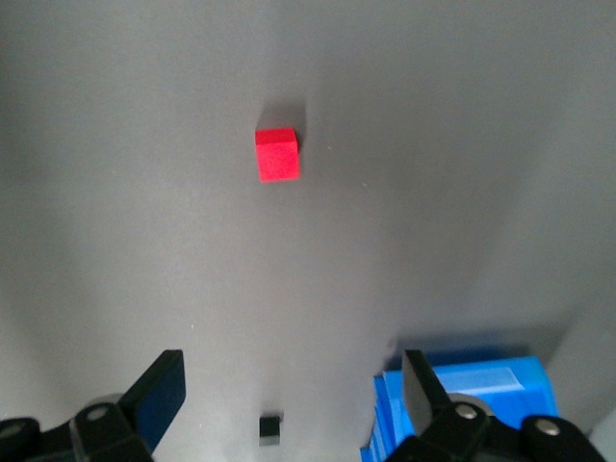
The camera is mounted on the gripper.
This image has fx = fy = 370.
Q: Please give distance of the black cube at (270, 428) from the red cube at (276, 153). Answer in inches. Tell me briefly.
A: It comes to 21.1 in.
Q: How far does the surface at (43, 279) lie from the point of view of this shot? Answer in inches. Tell me briefly.
A: 16.3 in.
Q: What's the camera's distance to the red cube at (276, 153)? Answer in inches. Tell me briefly.
A: Close to 12.5 in.
Q: Which one's further back, the black cube at (270, 428) or the surface at (449, 301)? Tell me briefly.
A: The black cube at (270, 428) lies farther out.
Q: Distance between the surface at (337, 231) and the surface at (104, 20) please
Answer in inches. Tell me briefly.
A: ~11.3 in
